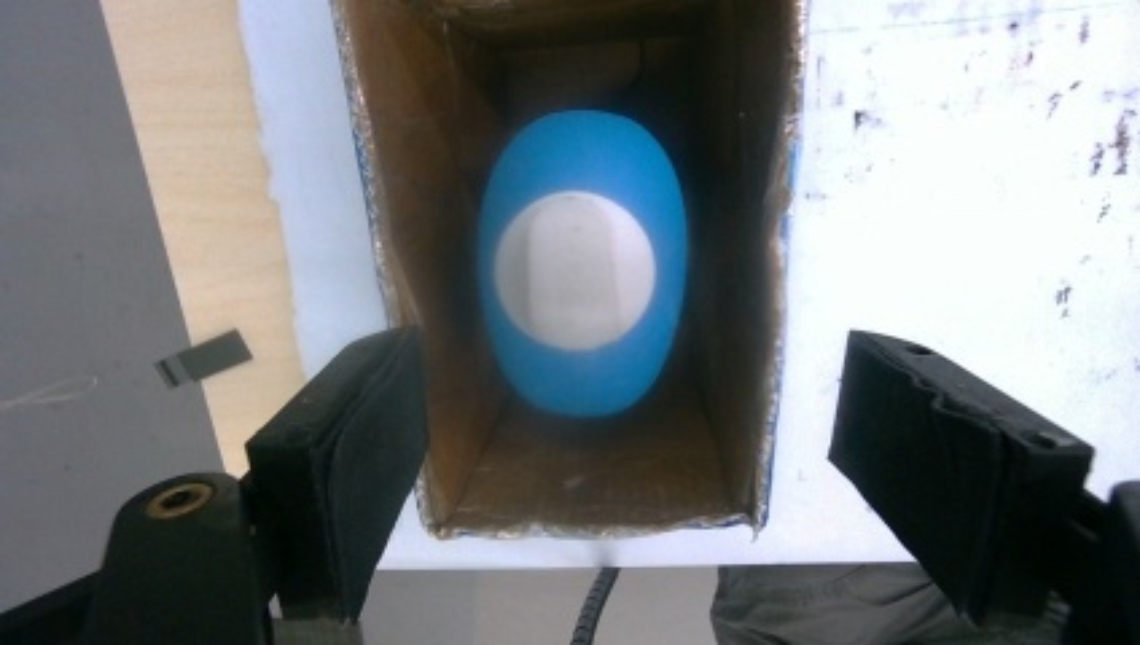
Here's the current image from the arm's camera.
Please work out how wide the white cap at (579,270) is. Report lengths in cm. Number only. 3.2
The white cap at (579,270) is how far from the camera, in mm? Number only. 109
